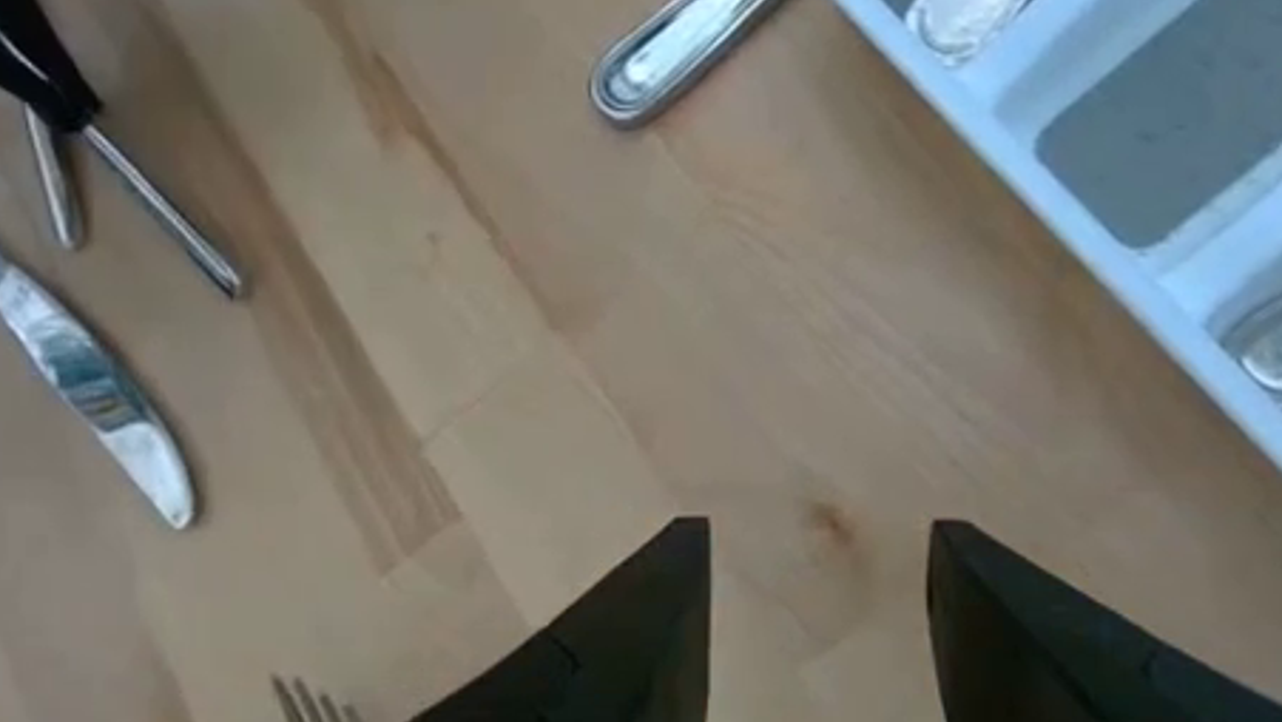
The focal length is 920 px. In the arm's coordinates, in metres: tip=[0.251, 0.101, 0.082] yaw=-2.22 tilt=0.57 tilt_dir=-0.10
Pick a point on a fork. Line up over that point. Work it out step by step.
Fork: pixel (297, 700)
Spot straight below the gripper: (921, 528)
Error right in the image ≈ -0.155 m
Error up in the image ≈ -0.044 m
Image right, in the arm's axes = (cos(yaw), sin(yaw)) = (cos(-2.22), sin(-2.22)) = (-0.605, -0.797)
Image up, in the arm's axes = (-sin(yaw), cos(yaw)) = (0.797, -0.605)
Move = error right × image right + error up × image up = -0.155 × (-0.605, -0.797) + (-0.044) × (0.797, -0.605) = (0.059, 0.150) m
New position = tip + move = (0.251, 0.101) + (0.059, 0.150) = (0.310, 0.251) m
Distance to move = √(0.059² + 0.150²) = 0.161 m
Lined up before moving (within 0.02 m)? 0.161 ≥ 0.02, so no
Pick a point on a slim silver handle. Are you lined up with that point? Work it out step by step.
Slim silver handle: pixel (669, 49)
Spot straight below the gripper: (921, 528)
Error right in the image ≈ -0.058 m
Error up in the image ≈ 0.114 m
Image right, in the arm's axes = (cos(yaw), sin(yaw)) = (cos(-2.22), sin(-2.22)) = (-0.605, -0.797)
Image up, in the arm's axes = (-sin(yaw), cos(yaw)) = (0.797, -0.605)
Move = error right × image right + error up × image up = -0.058 × (-0.605, -0.797) + 0.114 × (0.797, -0.605) = (0.126, -0.023) m
New position = tip + move = (0.251, 0.101) + (0.126, -0.023) = (0.377, 0.078) m
Distance to move = √(0.126² + (-0.023)²) = 0.128 m
Lined up (within 0.02 m)? 0.128 ≥ 0.02, so no
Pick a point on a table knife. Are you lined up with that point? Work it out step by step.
Table knife: pixel (69, 359)
Spot straight below the gripper: (921, 528)
Error right in the image ≈ -0.238 m
Error up in the image ≈ 0.045 m
Image right, in the arm's axes = (cos(yaw), sin(yaw)) = (cos(-2.22), sin(-2.22)) = (-0.605, -0.797)
Image up, in the arm's axes = (-sin(yaw), cos(yaw)) = (0.797, -0.605)
Move = error right × image right + error up × image up = -0.238 × (-0.605, -0.797) + 0.045 × (0.797, -0.605) = (0.180, 0.162) m
New position = tip + move = (0.251, 0.101) + (0.180, 0.162) = (0.431, 0.263) m
Distance to move = √(0.180² + 0.162²) = 0.242 m
Lined up (within 0.02 m)? 0.242 ≥ 0.02, so no
